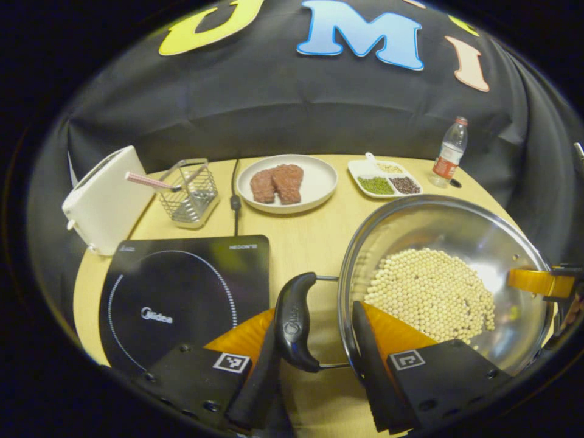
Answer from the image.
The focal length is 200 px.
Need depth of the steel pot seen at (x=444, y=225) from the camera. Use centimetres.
20.3 cm
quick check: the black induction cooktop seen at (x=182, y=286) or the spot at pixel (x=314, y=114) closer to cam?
The black induction cooktop seen at (x=182, y=286)
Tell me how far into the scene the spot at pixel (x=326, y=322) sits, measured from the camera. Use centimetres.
20.2 cm
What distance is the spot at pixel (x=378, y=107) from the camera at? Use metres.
0.421 m
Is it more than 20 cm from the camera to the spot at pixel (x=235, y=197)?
Yes
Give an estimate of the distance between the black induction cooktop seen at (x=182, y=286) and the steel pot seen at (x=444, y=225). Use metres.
0.351 m
